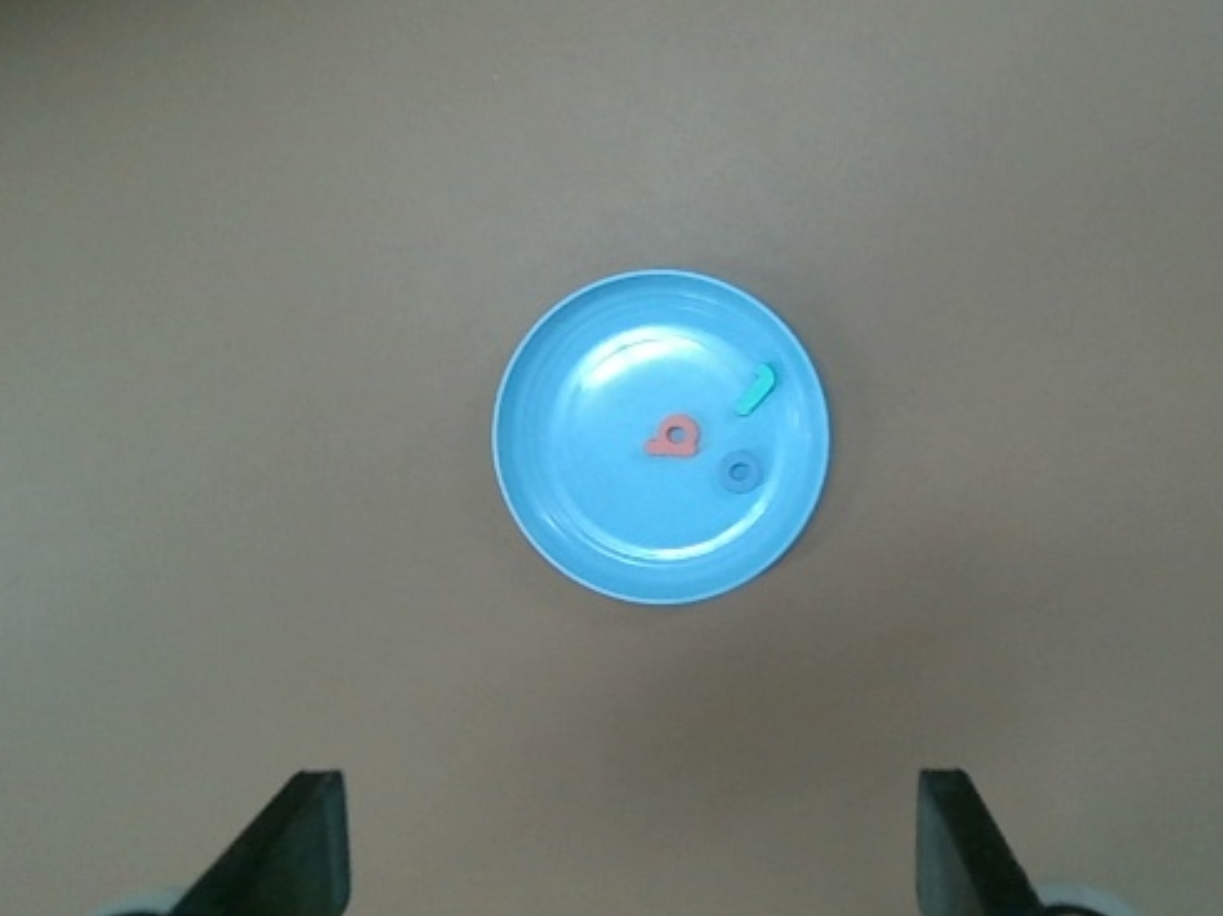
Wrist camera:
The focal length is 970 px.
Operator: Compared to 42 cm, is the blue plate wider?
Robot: no
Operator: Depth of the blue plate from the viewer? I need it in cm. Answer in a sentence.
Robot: The camera sees the blue plate at a depth of 58.7 cm.
